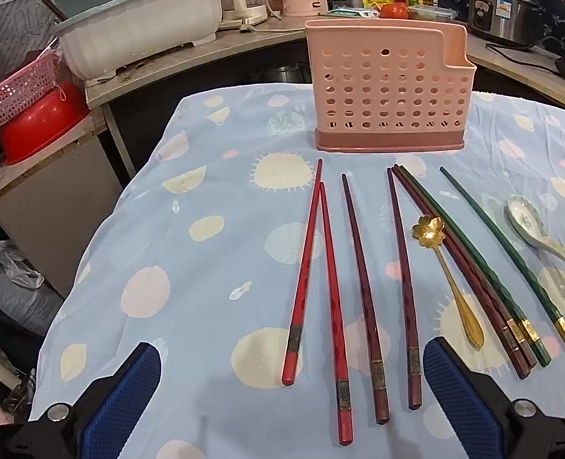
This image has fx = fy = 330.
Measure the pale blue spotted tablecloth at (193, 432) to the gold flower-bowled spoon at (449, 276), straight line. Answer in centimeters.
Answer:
21.0
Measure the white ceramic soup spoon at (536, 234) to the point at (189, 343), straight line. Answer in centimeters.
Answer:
30.9
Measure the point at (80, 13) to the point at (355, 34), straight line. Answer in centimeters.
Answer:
57.3
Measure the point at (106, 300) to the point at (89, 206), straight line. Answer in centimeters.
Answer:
54.4
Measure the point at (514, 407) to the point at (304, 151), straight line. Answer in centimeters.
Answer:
33.6
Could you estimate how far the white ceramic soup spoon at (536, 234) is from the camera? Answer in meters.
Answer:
0.232
